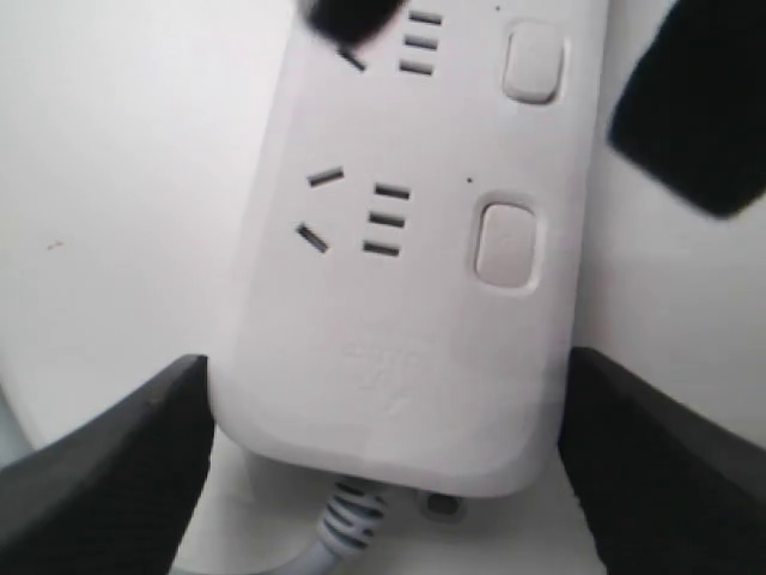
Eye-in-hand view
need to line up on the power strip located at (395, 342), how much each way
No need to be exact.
Jog 0 centimeters right and 2 centimeters up.
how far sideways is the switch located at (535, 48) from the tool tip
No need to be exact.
Roughly 3 centimeters right.
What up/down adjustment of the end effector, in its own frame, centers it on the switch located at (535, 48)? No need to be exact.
About 7 centimeters up.
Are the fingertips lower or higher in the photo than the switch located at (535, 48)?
The fingertips are lower in the photo.
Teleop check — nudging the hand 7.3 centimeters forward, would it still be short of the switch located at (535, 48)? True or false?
false
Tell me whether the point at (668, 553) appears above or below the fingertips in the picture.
In the picture, the point at (668, 553) is below the fingertips.
